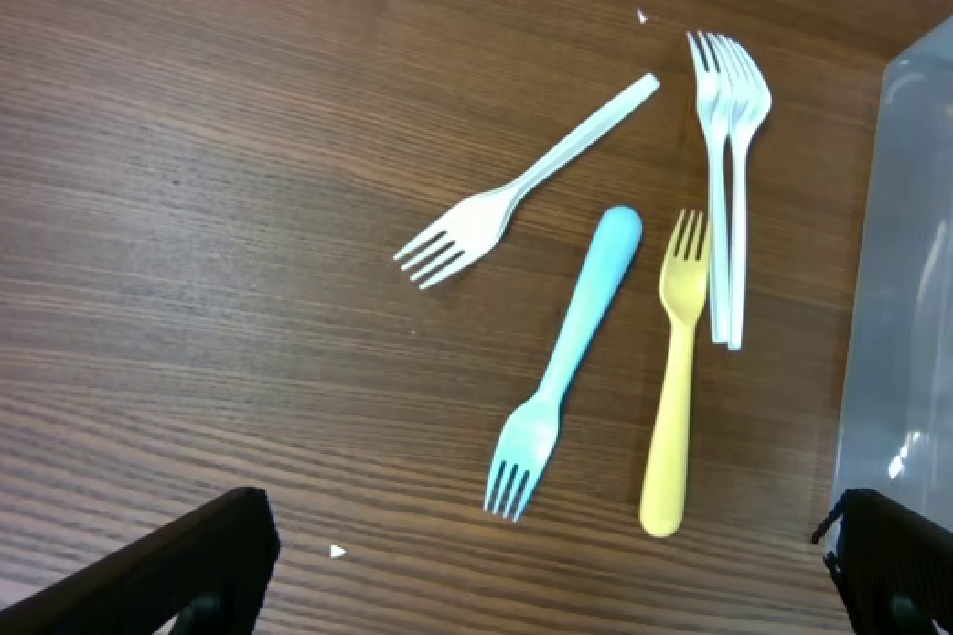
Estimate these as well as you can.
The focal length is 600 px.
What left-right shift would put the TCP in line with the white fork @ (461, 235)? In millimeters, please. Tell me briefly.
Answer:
Taken left-right from the claw, the white fork @ (461, 235) is located 46mm to the left.
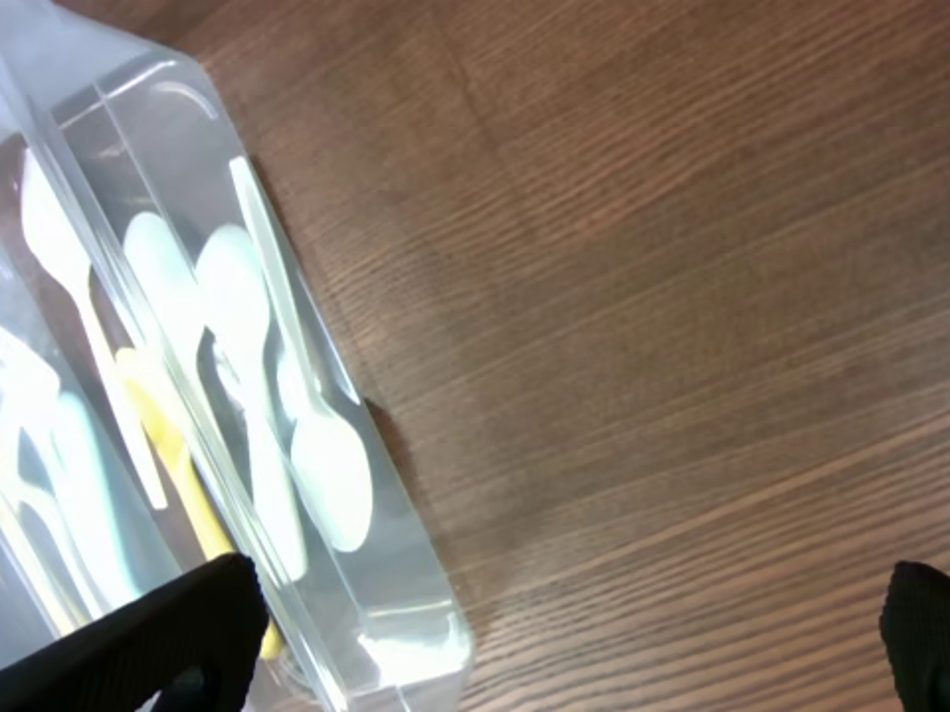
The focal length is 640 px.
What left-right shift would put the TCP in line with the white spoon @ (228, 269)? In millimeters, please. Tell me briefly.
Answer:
Taken left-right from the claw, the white spoon @ (228, 269) is located 147mm to the left.
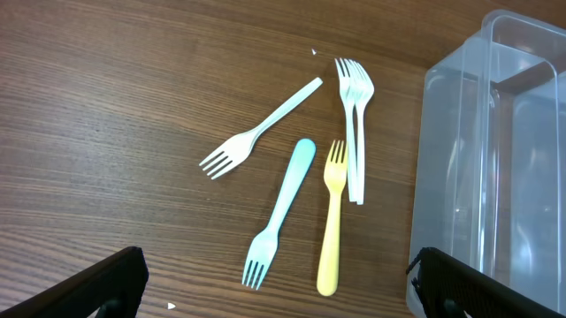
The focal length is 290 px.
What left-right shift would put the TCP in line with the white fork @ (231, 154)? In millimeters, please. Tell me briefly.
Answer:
Taken left-right from the claw, the white fork @ (231, 154) is located 53mm to the left.
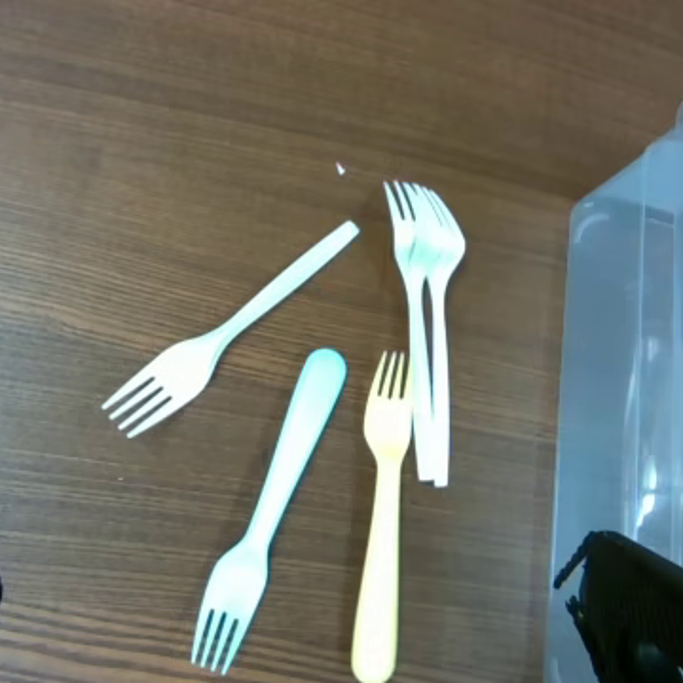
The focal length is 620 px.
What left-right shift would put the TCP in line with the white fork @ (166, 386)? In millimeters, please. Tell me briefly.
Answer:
Taken left-right from the claw, the white fork @ (166, 386) is located 60mm to the left.
